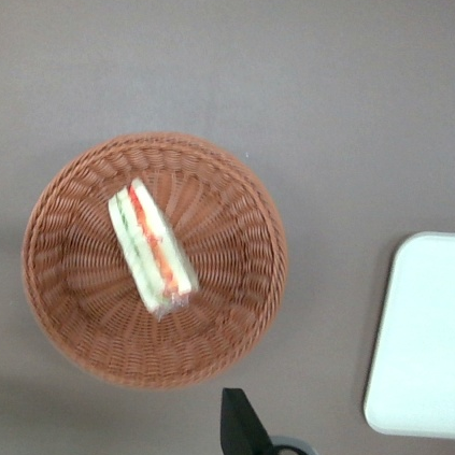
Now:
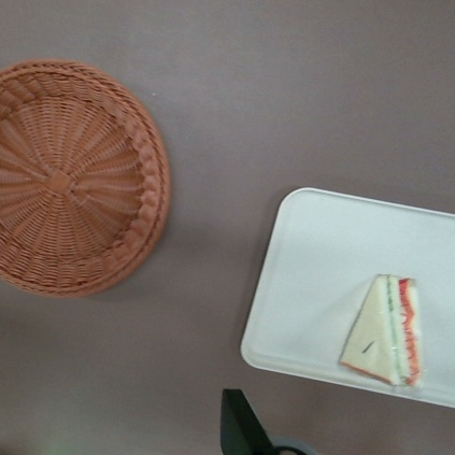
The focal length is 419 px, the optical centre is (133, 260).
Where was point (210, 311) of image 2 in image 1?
[325, 377]
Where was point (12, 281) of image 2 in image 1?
[111, 379]
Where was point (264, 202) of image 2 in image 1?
[376, 255]
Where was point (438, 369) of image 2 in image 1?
out of view
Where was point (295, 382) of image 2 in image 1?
[427, 443]
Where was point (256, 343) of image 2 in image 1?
[380, 406]
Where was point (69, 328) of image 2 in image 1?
[168, 416]
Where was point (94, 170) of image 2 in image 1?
[189, 243]
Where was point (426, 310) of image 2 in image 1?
out of view
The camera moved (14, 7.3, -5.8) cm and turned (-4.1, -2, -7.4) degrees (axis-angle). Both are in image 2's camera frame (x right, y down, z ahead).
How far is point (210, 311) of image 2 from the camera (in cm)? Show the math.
In image 1: (325, 377)
Lens distortion: small
With the camera's turn undone = (325, 377) rotated by (4.1, 2, 7.4) degrees = (324, 371)
Shift in x = 324 − 210 = 114 px
Pixels from centre = 324 − 133 = 191 px
Depth = (focal length × move right − pixels from centre × move ahead) ÷ shift = (419 × 14 − 191 × (-5.8)) ÷ 114 = (5866 − (-1107.8)) ÷ 114 = 6973.8 ÷ 114 = 61.2 cm
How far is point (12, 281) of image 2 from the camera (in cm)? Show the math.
In image 1: (111, 379)
Lens distortion: small
With the camera's turn undone = (111, 379) rotated by (4.1, 2, 7.4) degrees = (113, 344)
Shift in x = 113 − 12 = 101 px
Pixels from centre = 113 − 133 = -20 px
Depth = (focal length × move right − pixels from centre × move ahead) ÷ shift = (419 × 14 − (-20) × (-5.8)) ÷ 101 = (5866 − 116) ÷ 101 = 5750 ÷ 101 = 56.9 cm
